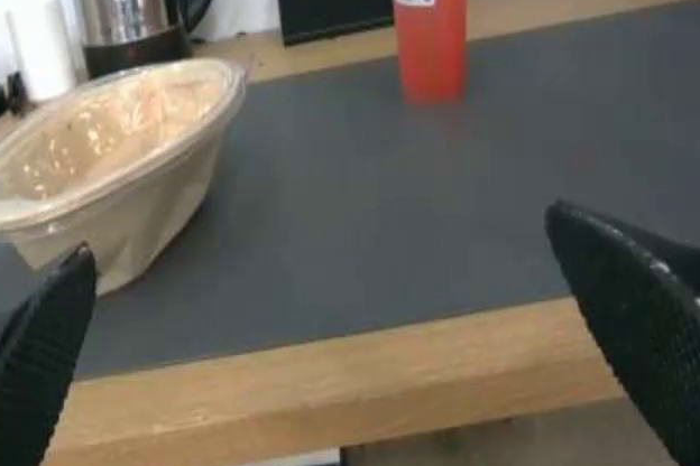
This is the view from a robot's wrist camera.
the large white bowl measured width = 12.3 cm.
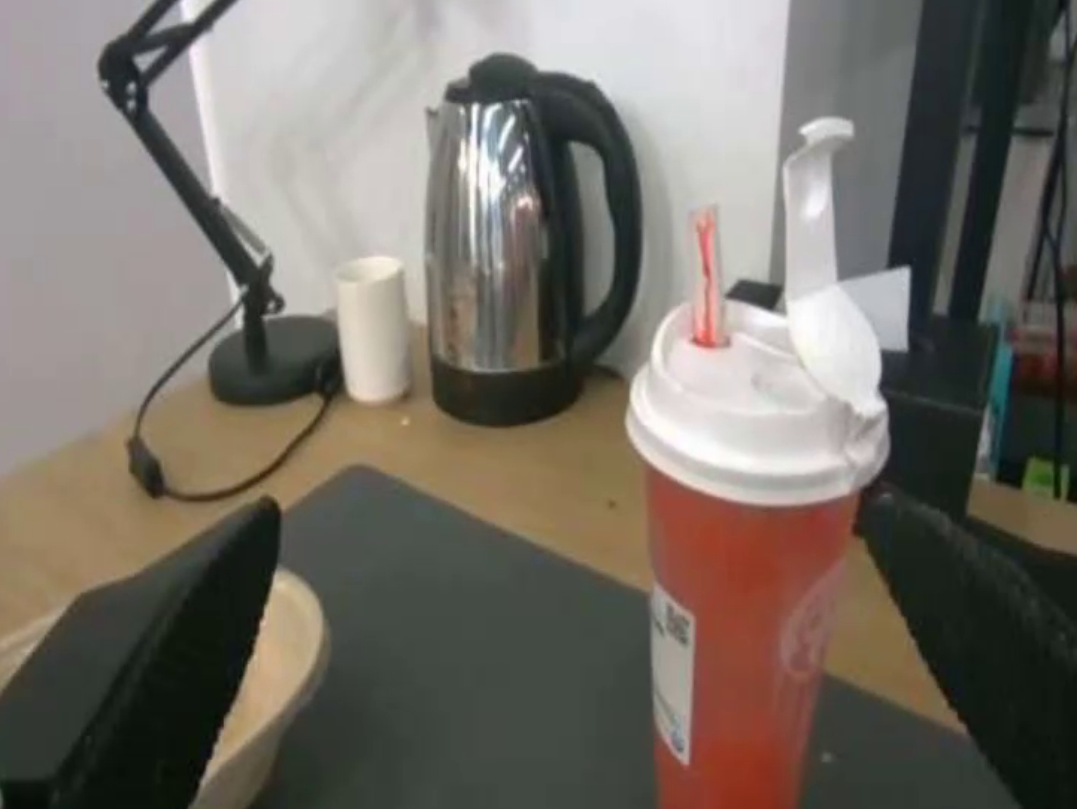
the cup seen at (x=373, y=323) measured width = 6.8 cm.
